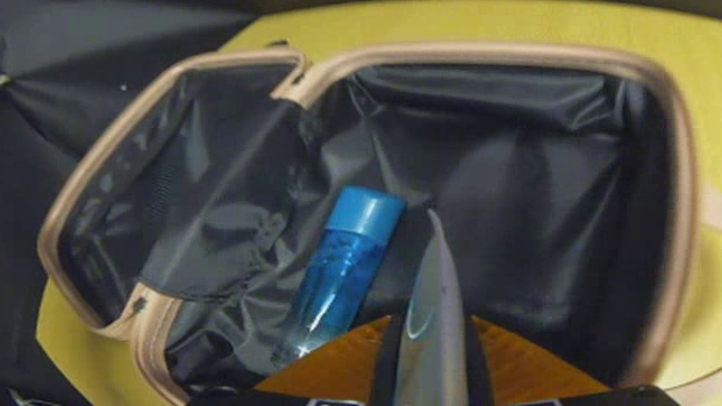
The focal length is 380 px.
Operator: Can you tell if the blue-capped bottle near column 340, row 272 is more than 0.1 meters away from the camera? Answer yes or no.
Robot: yes
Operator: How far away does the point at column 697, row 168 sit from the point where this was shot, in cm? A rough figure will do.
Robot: 10 centimeters
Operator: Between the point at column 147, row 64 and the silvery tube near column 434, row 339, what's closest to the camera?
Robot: the silvery tube near column 434, row 339
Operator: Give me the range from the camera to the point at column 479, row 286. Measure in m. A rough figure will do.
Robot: 0.18 meters
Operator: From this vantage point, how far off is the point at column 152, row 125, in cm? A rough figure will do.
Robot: 32 centimeters
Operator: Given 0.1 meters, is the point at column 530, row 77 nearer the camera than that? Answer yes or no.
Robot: no
